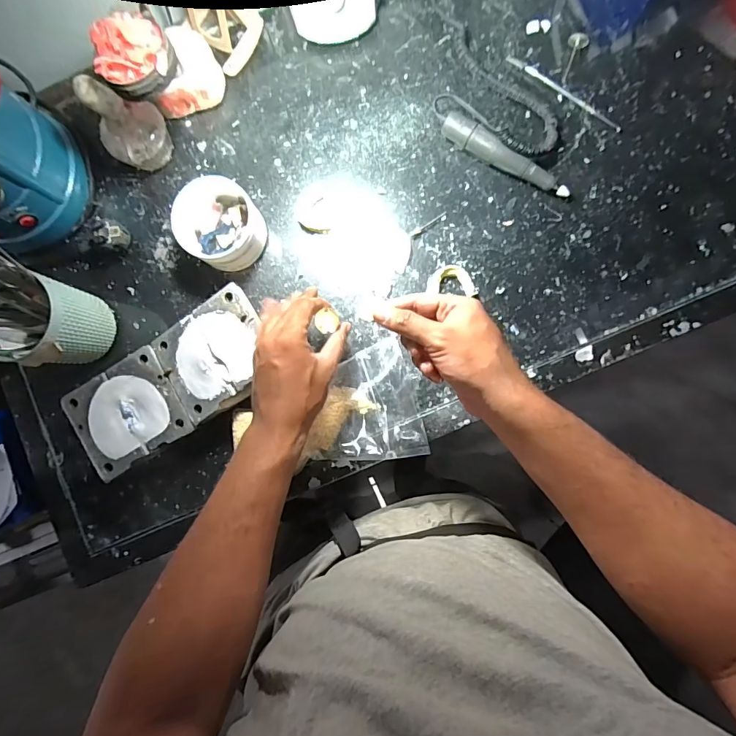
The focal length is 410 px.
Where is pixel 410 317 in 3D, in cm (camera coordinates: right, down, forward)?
(3.5, -4.2, 34.2)

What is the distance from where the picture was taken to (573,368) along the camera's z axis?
0.487m

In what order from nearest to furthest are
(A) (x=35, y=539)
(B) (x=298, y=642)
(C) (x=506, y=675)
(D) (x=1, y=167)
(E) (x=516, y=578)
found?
(C) (x=506, y=675)
(B) (x=298, y=642)
(E) (x=516, y=578)
(D) (x=1, y=167)
(A) (x=35, y=539)

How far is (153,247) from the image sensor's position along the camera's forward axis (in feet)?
1.701

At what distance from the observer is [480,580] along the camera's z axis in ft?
0.940

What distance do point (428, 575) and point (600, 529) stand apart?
0.432 feet

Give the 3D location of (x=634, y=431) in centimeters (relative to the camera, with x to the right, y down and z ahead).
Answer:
(79.8, 19.0, 123.3)

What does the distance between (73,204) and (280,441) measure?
16.49 inches

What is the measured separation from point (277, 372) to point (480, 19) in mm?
507

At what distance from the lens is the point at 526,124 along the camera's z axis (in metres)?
0.502

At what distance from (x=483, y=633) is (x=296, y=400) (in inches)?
8.86

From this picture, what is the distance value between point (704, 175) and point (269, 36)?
0.554m

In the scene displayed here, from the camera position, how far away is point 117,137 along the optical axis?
470 millimetres

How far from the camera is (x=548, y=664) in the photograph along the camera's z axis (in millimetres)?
216

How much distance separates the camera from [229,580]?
0.988 ft

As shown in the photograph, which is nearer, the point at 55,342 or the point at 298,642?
the point at 298,642

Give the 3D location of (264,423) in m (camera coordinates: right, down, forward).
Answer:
(-0.094, 0.050, 0.366)

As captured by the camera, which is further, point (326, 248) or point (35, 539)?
point (35, 539)

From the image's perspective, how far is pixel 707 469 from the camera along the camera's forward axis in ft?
3.871

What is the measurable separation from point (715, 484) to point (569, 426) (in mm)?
1240

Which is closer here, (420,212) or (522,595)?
(522,595)

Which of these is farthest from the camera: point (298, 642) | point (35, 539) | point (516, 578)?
point (35, 539)

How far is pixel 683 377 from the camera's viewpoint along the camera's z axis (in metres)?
1.211
